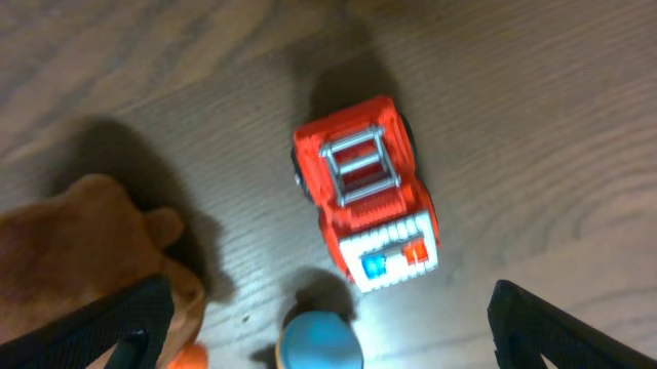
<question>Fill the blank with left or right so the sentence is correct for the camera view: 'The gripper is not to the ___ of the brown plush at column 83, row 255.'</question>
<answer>Left</answer>
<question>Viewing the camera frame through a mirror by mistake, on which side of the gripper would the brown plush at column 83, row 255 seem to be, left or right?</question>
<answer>Right</answer>
